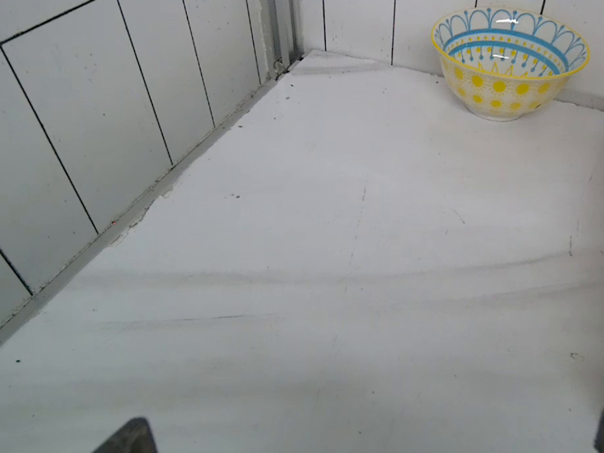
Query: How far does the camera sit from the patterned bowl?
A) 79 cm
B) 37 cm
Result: B)
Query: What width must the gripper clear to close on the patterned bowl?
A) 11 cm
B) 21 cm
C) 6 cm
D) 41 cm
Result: A)
